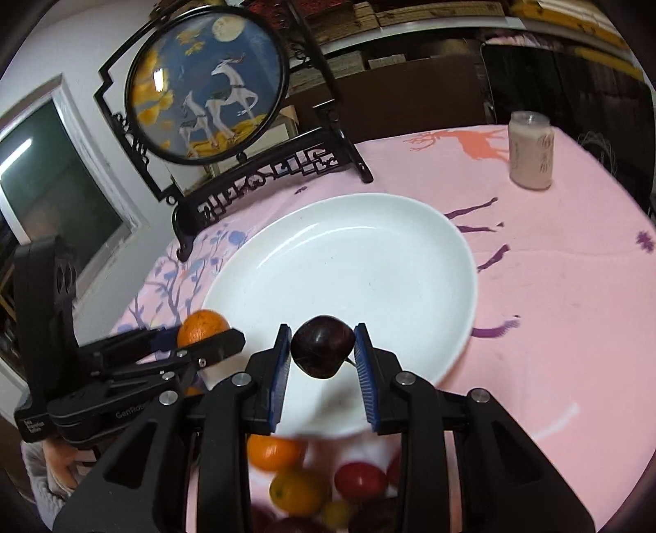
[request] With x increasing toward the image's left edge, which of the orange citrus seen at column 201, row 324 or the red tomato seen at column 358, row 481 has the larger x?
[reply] the orange citrus
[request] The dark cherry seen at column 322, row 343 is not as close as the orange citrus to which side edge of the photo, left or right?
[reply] left
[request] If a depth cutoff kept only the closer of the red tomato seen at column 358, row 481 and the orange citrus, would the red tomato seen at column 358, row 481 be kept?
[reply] yes
